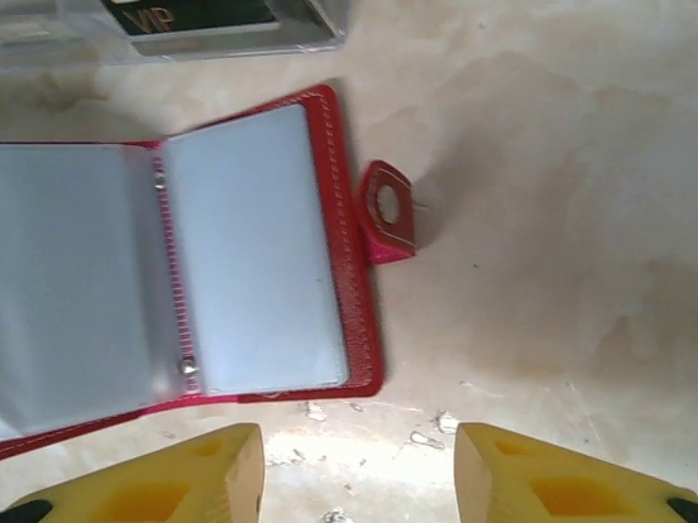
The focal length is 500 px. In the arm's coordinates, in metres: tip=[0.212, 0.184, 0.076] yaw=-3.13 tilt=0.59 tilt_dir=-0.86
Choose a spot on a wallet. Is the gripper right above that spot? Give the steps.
Wallet: at (134, 279)
Spot straight below the gripper: (444, 369)
Gap right in the picture ≈ -0.104 m
Gap up in the picture ≈ 0.028 m
Picture right, in the arm's axes = (cos(yaw), sin(yaw)) = (cos(-3.13), sin(-3.13)) = (-1.000, -0.012)
Picture up, in the arm's axes = (-sin(yaw), cos(yaw)) = (0.012, -1.000)
Move = gap right × picture right + gap up × picture up = -0.104 × (-1.000, -0.012) + 0.028 × (0.012, -1.000) = (0.104, -0.027) m
Goal = tip + move = (0.212, 0.184) + (0.104, -0.027) = (0.316, 0.157) m
Distance to move = √(0.104² + (-0.027)²) = 0.107 m
Lined up (within 0.02 m)? 0.107 ≥ 0.02, so no
